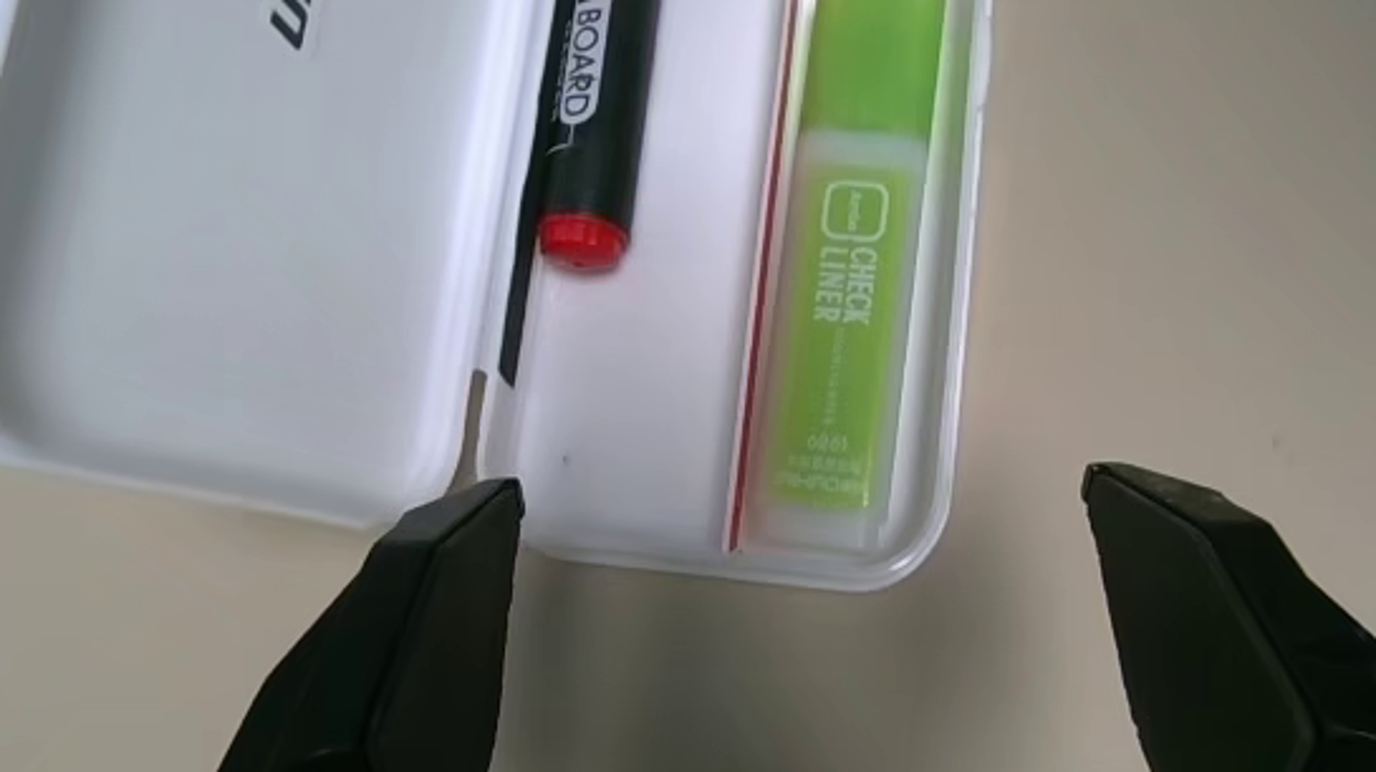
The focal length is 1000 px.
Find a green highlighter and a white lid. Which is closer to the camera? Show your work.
Green highlighter: pixel (836, 359), depth ≈ 17.7 cm
White lid: pixel (213, 245), depth ≈ 14.4 cm
Depths: 14.4 < 17.7
Closer: white lid
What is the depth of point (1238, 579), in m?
0.086
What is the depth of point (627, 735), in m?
0.182
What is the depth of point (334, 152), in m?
0.161
